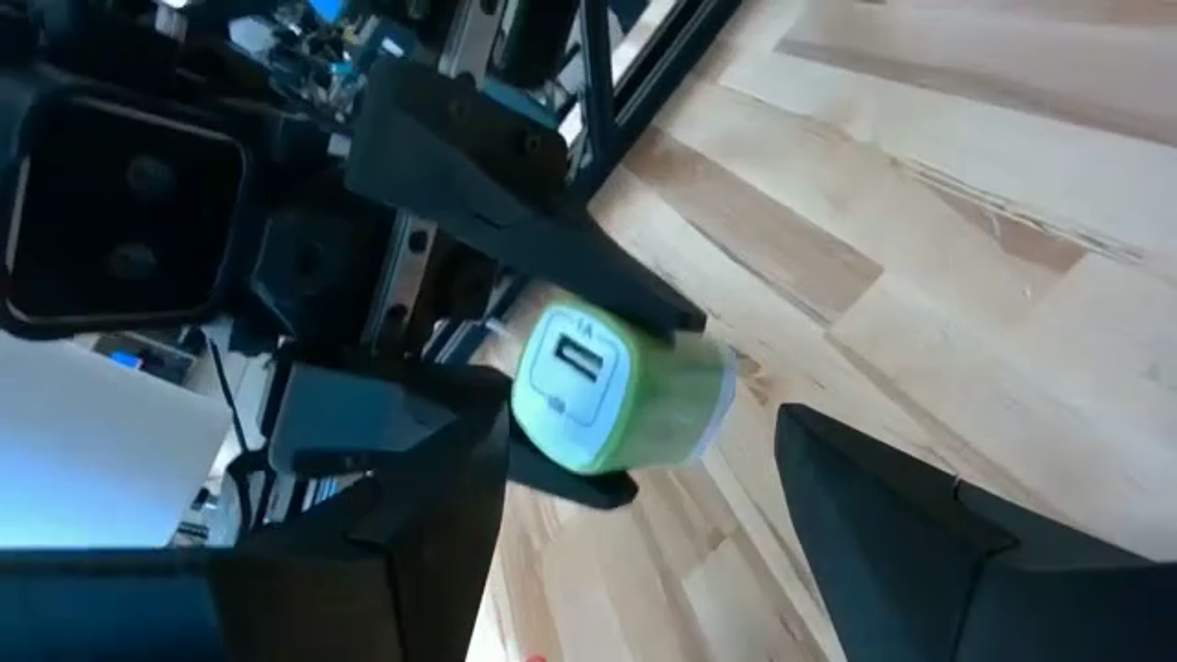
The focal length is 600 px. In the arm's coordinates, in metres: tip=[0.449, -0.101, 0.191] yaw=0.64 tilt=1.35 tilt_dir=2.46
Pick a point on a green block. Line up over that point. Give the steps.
Green block: at (617, 390)
Going straight down, the gripper lands at: (647, 439)
Offset right in the image ≈ 0.005 m (measured in the arm's xy plane; from this camera angle, the point appears left of the landing spot)
Offset up in the image ≈ 0.000 m
Image right, in the arm's axes = (cos(yaw), sin(yaw)) = (cos(0.64), sin(0.64)) = (0.802, 0.597)
Image up, in the arm's axes = (-sin(yaw), cos(yaw)) = (-0.597, 0.802)
Move = offset right × image right + offset up × image up = 0.005 × (0.802, 0.597) + 0.000 × (-0.597, 0.802) = (0.004, 0.003) m
Target = tip + move = (0.449, -0.101) + (0.004, 0.003) = (0.453, -0.098) m
Length of the move = √(0.004² + 0.003²) = 0.005 m
Lined up before moving (within 0.02 m)? 0.005 < 0.02, so yes
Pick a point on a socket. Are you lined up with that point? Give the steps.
Socket: at (574, 370)
Going straight down, the gripper lands at: (647, 439)
Offset right in the image ≈ -0.001 m
Offset up in the image ≈ 0.007 m
Image right, in the arm's axes = (cos(yaw), sin(yaw)) = (cos(0.64), sin(0.64)) = (0.802, 0.597)
Image up, in the arm's axes = (-sin(yaw), cos(yaw)) = (-0.597, 0.802)
Move = offset right × image right + offset up × image up = -0.001 × (0.802, 0.597) + 0.007 × (-0.597, 0.802) = (-0.005, 0.005) m
Target = tip + move = (0.449, -0.101) + (-0.005, 0.005) = (0.444, -0.096) m
Length of the move = √((-0.005)² + 0.005²) = 0.007 m
Lined up (within 0.02 m)? 0.007 < 0.02, so yes
